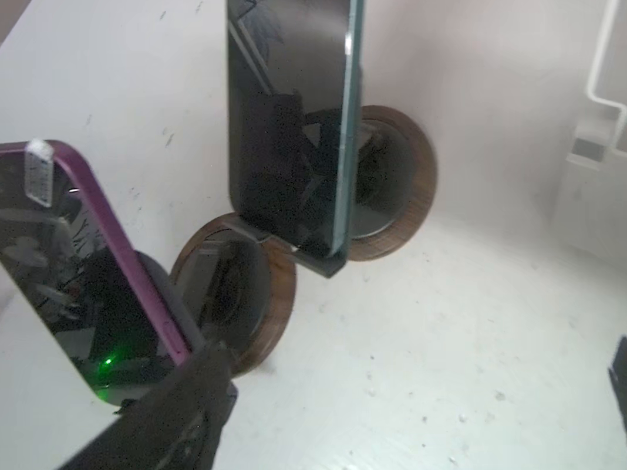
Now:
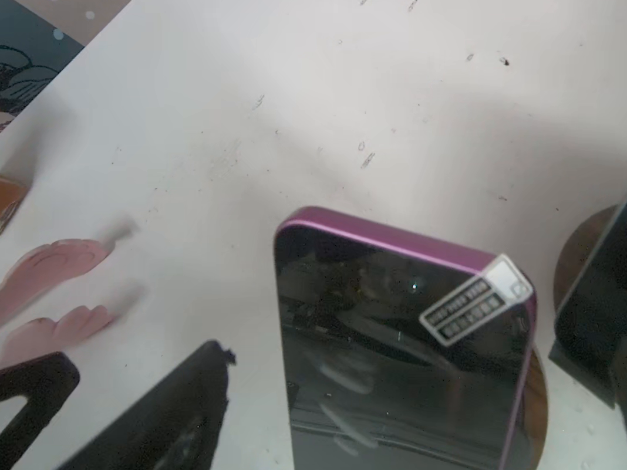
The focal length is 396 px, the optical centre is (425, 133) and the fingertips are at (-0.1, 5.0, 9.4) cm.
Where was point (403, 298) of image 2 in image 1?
[13, 185]
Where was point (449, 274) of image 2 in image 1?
[17, 157]
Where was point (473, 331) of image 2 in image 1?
[52, 190]
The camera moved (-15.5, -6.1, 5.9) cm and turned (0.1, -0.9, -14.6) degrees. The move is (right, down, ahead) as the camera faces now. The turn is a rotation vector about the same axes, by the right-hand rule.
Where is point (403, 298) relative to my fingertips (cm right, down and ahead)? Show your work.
Match in image 1: (13, 185)
Lens distortion: small
With the camera's turn undone = (13, 185) rotated by (-0.1, 0.9, 14.6) degrees = (26, 82)
Disparity in x = 26 − 403 = -377 px
Pixels from centre = 26 − 425 = -399 px
Depth = (focal length × move right − pixels from centre × move ahead) / disparity = (396 × (-15.5) − (-399) × 5.9) / (-377) = (-6138 − (-2354.1)) / (-377) = -3783.9 / (-377) = 10.0 cm
Right of the camera ≈ -0.6 cm
Down from the camera ≈ 4.0 cm
From the fingertips = (right, down, depth) − fingertips = (-0.6, 4.0, 10.0) − (-0.1, 5.0, 9.4) = (-0.5, -1.0, 0.6) cm
If I closed now, would that point be between the fingertips? maybe
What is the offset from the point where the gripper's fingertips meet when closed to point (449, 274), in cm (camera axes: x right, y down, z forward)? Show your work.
Match in image 1: (17, 157)
Lens distortion: small
With the camera's turn undone = (17, 157) rotated by (-0.1, 0.9, 14.6) degrees = (37, 56)
Disparity in x = 37 − 449 = -412 px
Pixels from centre = 37 − 425 = -388 px
Depth = (focal length × move right − pixels from centre × move ahead) / disparity = (396 × (-15.5) − (-388) × 5.9) / (-412) = (-6138 − (-2289.2)) / (-412) = -3848.8 / (-412) = 9.3 cm
Right of the camera ≈ 0.6 cm
Down from the camera ≈ 3.1 cm
From the fingertips = (right, down, depth) − fingertips = (0.6, 3.1, 9.3) − (-0.1, 5.0, 9.4) = (0.7, -1.9, -0.1) cm
If I closed now, would that point be between the fingertips? maybe
